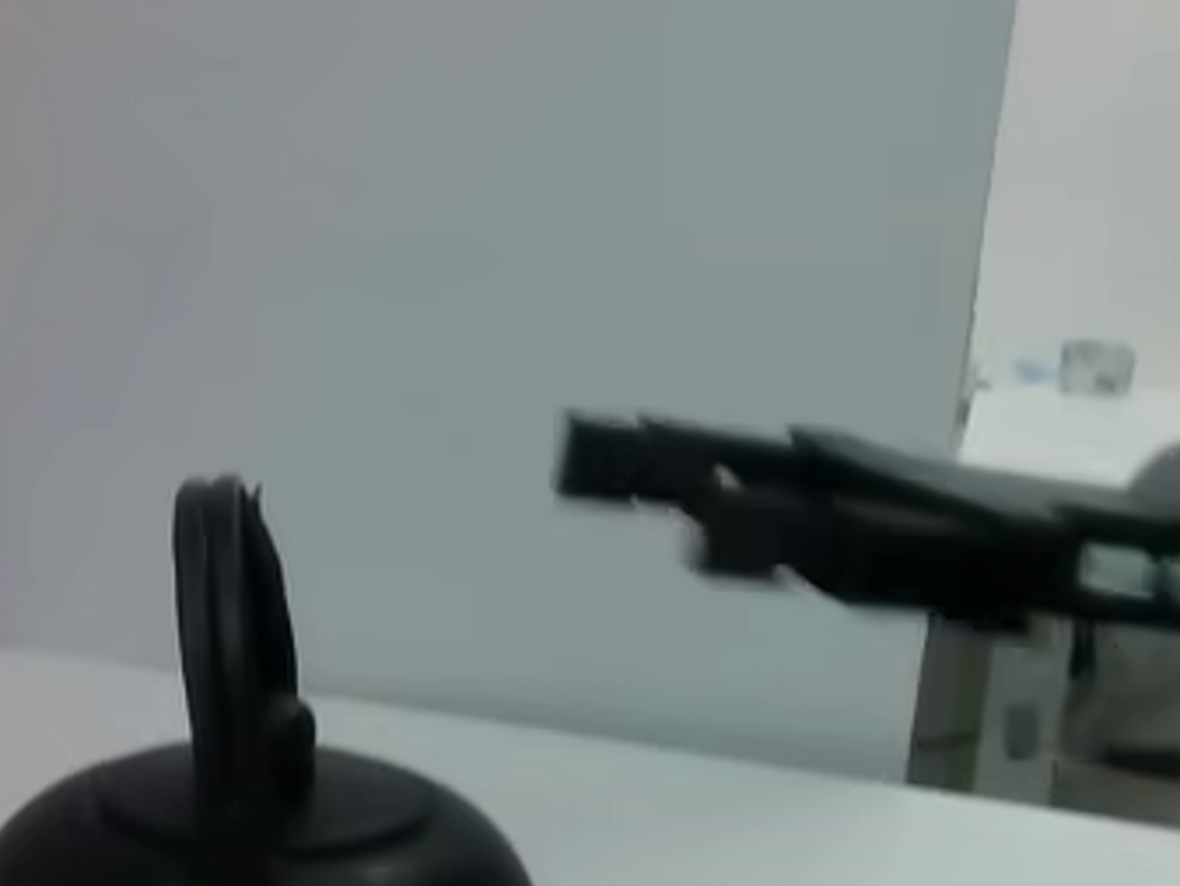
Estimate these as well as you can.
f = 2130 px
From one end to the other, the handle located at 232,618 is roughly 7 centimetres.
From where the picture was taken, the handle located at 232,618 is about 43 centimetres away.
